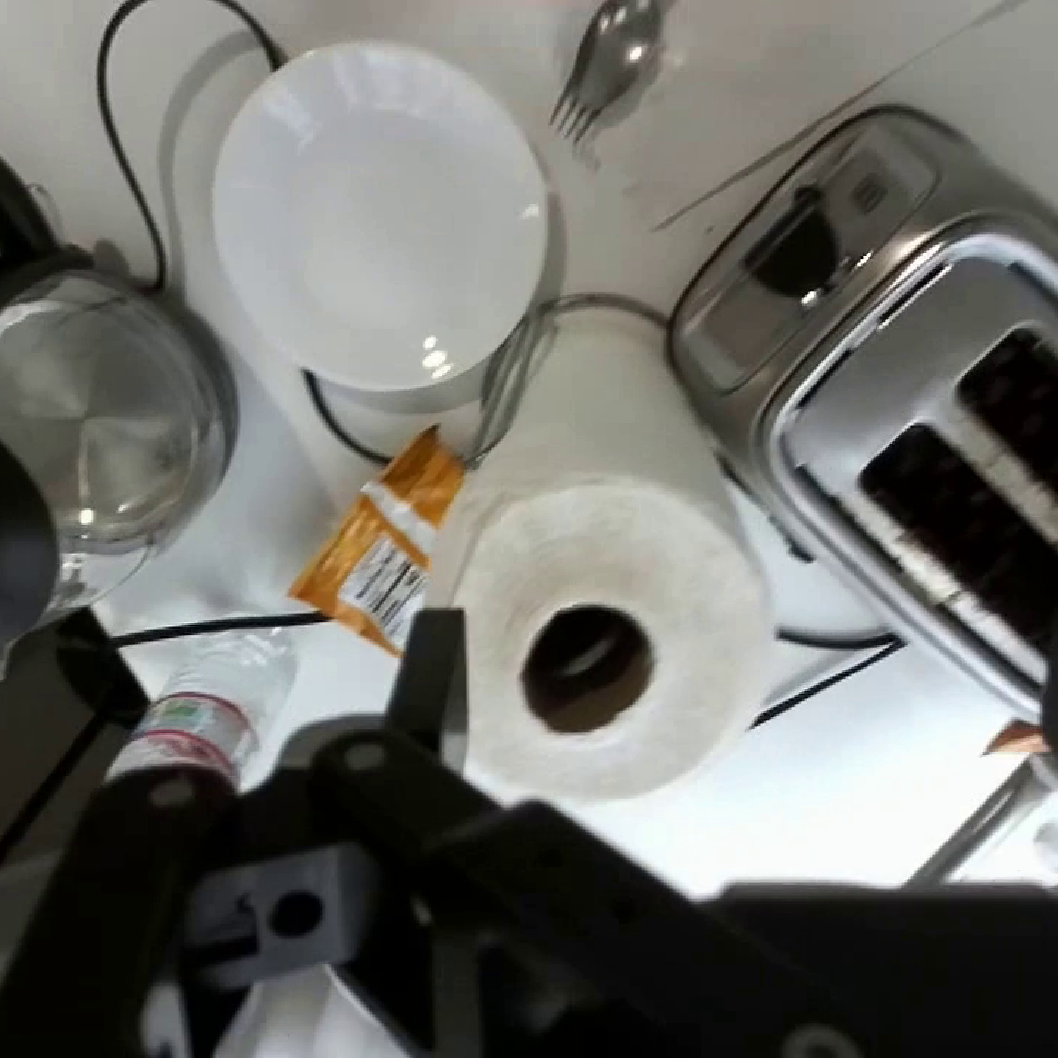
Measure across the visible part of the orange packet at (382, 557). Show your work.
True span ≈ 12.0 cm
Opposite edges: (344, 624), (446, 449)
Apparent span = √((446 − 344)² + (624 − 449)²) = 203 px
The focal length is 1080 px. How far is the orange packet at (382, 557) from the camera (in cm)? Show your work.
Depth = focal length × true span ÷ apparent span = 1080 × 12.0 ÷ 203 = 63.8 cm
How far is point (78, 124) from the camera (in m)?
0.56
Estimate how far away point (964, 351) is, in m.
0.40
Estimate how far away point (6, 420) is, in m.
0.52
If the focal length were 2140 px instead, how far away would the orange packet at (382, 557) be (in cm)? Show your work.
Depth = focal length × true span ÷ apparent span = 2140 × 12.0 ÷ 203 = 126.5 cm
